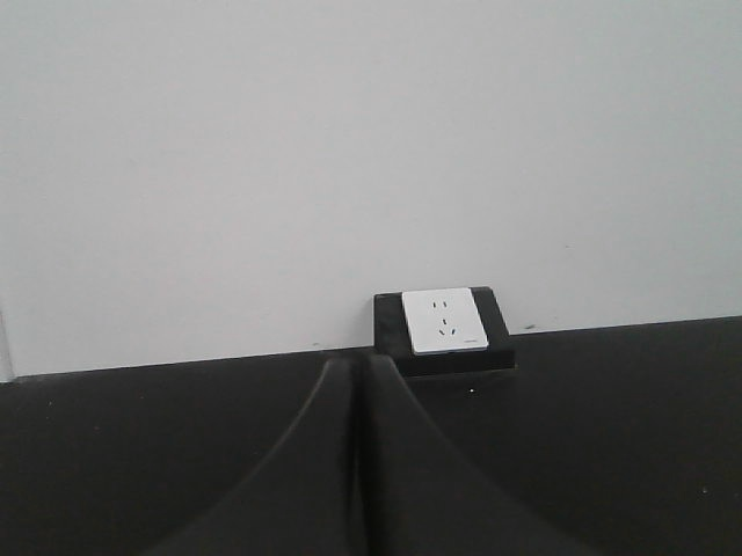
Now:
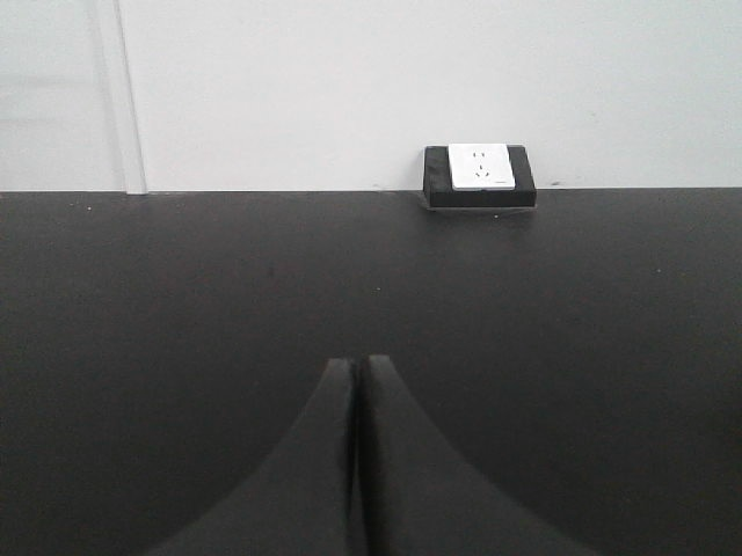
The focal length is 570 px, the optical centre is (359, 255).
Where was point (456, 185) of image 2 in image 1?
[417, 349]
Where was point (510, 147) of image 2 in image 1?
[475, 291]
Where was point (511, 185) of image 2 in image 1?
[484, 345]
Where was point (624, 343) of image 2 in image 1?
out of view
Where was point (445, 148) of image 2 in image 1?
[399, 297]
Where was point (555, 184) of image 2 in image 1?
[530, 328]
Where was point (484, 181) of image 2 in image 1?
[450, 341]
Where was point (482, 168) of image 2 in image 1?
[447, 323]
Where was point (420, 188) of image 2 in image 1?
[371, 344]
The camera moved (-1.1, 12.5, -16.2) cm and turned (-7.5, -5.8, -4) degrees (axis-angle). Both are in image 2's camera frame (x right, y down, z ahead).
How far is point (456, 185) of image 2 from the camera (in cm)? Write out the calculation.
Match in image 1: (417, 349)
Lens distortion: small
With the camera's turn undone = (417, 349) rotated by (7.5, 5.8, 4) degrees = (471, 280)
Disparity in y = 280 − 185 = 95 px
Pixels from centre = 280 − 255 = 25 px
Depth = (focal length × move down − pixels from centre × move ahead) / disparity = (570 × 12.5 − 25 × (-16.2)) / 95 = (7125 − (-405)) / 95 = 7530 / 95 = 79.3 cm
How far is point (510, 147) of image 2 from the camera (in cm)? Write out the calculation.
Match in image 1: (475, 291)
Lens distortion: small
With the camera's turn undone = (475, 291) rotated by (7.5, 5.8, 4) degrees = (536, 227)
Disparity in y = 227 − 147 = 80 px
Pixels from centre = 227 − 255 = -28 px
Depth = (focal length × move down − pixels from centre × move ahead) / disparity = (570 × 12.5 − (-28) × (-16.2)) / 80 = (7125 − 453.6) / 80 = 6671.4 / 80 = 83.4 cm
